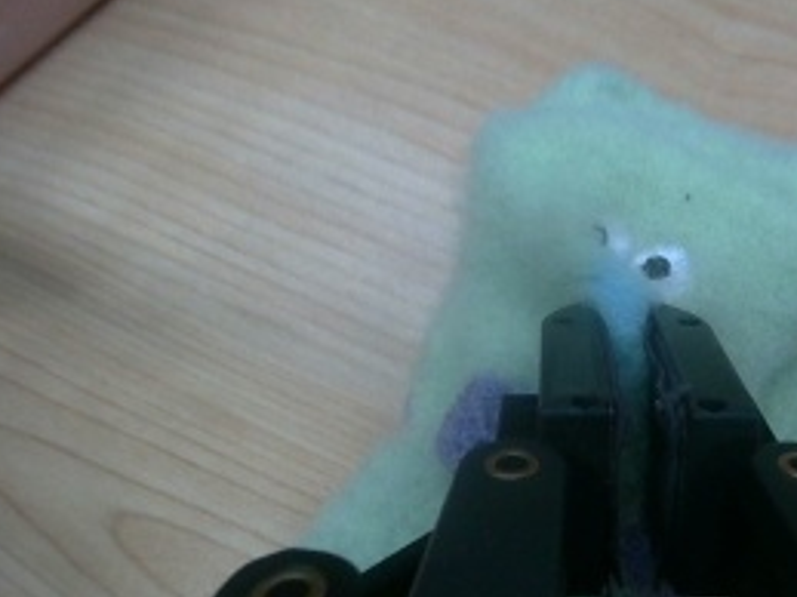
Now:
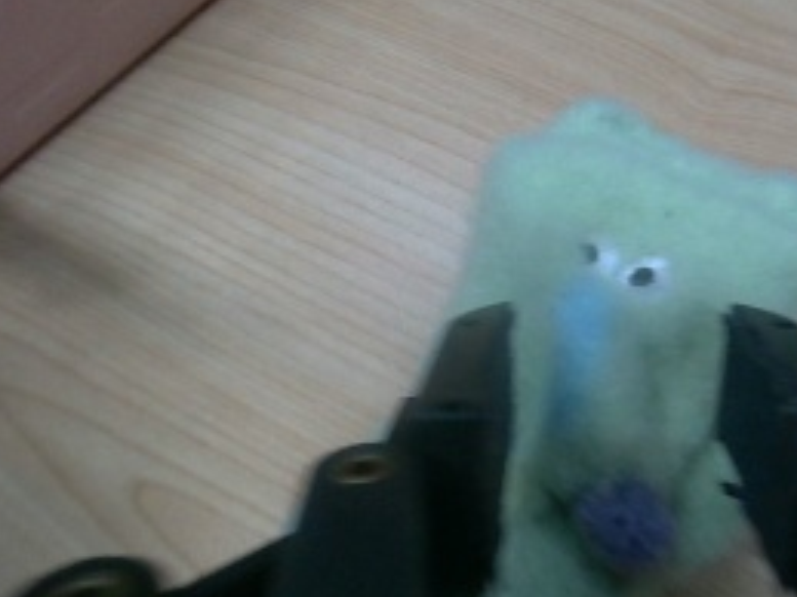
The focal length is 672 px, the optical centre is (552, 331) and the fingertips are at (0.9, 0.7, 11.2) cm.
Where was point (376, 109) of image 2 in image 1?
[359, 78]
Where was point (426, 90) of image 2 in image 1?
[413, 57]
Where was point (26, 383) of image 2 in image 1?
out of view
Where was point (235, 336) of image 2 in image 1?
[218, 339]
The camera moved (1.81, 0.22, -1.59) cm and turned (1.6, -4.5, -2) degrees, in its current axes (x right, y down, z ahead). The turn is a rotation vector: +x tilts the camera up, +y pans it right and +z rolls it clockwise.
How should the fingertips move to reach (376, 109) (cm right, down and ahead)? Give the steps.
Match in image 1: (359, 78)
Lens distortion: small
Corrected for the turn = (359, 78) rotated by (-1.6, 4.5, 2) degrees = (425, 98)
Shift in x = 425 - 376 = 49 px
Pixels from centre = 425 - 552 = -127 px
Depth = (focal length · move right - pixels from centre · move ahead) / shift = (672 · 1.81 - (-127) · (-1.59)) / 49 = (1216.32 - 201.93) / 49 = 1014.39 / 49 = 20.7 cm
Right of the camera = (x - centre x) · depth / focal length = (376 - 552) · 20.7 / 672 = -5.4 cm
Down from the camera = (y - centre y) · depth / focal length = (109 - 331) · 20.7 / 672 = -6.8 cm
Offset = (right, down, depth) - fingertips = (-5.4, -6.8, 20.7) - (0.9, 0.7, 11.2) = (-6.3, -7.5, 9.5) cm
Is that point where the fingertips would close? no
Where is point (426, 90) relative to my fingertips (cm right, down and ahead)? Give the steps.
Match in image 1: (413, 57)
Lens distortion: small
Corrected for the turn = (413, 57) rotated by (-1.6, 4.5, 2) degrees = (478, 78)
Shift in x = 478 - 426 = 52 px
Pixels from centre = 478 - 552 = -74 px
Depth = (focal length · move right - pixels from centre · move ahead) / shift = (672 · 1.81 - (-74) · (-1.59)) / 52 = (1216.32 - 117.66) / 52 = 1098.66 / 52 = 21.1 cm
Right of the camera = (x - centre x) · depth / focal length = (426 - 552) · 21.1 / 672 = -4.0 cm
Down from the camera = (y - centre y) · depth / focal length = (90 - 331) · 21.1 / 672 = -7.6 cm
Offset = (right, down, depth) - fingertips = (-4.0, -7.6, 21.1) - (0.9, 0.7, 11.2) = (-4.9, -8.3, 9.9) cm
Is that point where the fingertips would close? no
